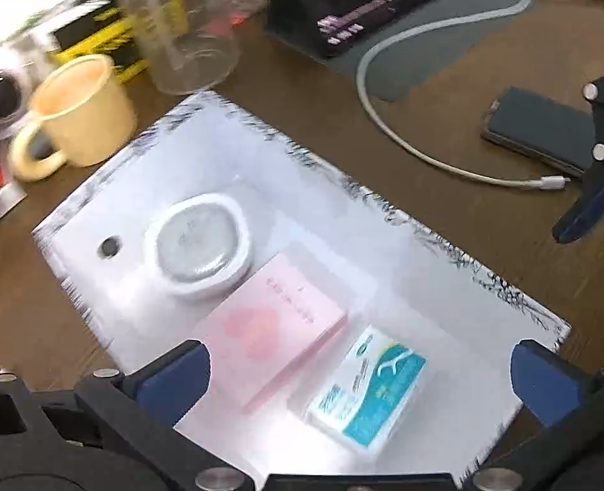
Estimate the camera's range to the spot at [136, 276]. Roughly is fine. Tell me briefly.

The spot at [136, 276] sits about 34 centimetres away.

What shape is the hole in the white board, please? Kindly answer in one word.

Round

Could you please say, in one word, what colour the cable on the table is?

White

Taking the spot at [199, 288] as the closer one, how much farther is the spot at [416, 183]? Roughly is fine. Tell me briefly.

Depth difference is 5 centimetres.

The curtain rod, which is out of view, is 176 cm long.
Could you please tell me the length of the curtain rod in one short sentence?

The curtain rod is 176 cm long.

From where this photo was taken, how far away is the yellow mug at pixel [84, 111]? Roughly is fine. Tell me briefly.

Approximately 39 centimetres.

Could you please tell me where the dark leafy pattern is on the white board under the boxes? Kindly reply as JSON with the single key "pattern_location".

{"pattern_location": "along the edges"}

